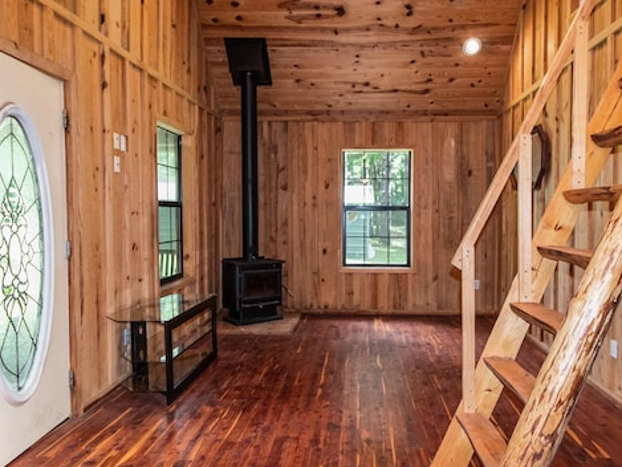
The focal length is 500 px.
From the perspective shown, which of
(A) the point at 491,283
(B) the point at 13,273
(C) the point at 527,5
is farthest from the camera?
(A) the point at 491,283

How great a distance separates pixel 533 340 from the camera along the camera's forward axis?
474 cm

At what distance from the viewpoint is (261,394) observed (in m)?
3.54

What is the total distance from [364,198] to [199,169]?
7.08 feet

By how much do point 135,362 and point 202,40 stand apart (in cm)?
356

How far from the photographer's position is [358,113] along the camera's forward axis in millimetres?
6380

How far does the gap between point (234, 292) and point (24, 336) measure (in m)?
2.92

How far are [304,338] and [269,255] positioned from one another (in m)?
1.74

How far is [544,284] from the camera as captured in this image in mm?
2140

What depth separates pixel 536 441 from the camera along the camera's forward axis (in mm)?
1254

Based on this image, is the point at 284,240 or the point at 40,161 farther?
the point at 284,240

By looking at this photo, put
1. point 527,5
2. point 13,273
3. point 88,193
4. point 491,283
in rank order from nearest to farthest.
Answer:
point 13,273
point 88,193
point 527,5
point 491,283

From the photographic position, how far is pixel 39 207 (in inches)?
115

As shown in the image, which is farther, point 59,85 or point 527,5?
point 527,5

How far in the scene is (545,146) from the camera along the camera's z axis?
439cm

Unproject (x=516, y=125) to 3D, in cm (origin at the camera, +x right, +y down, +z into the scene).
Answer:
(224, -117, 536)

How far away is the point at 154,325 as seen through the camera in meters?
4.22

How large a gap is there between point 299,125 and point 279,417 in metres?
4.22

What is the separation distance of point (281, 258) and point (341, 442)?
156 inches

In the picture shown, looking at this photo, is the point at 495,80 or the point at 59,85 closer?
the point at 59,85

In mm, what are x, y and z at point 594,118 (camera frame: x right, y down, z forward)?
(1167, -471, 2007)

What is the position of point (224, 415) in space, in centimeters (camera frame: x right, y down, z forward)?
(-53, 114, 317)

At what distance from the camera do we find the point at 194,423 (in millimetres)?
3055
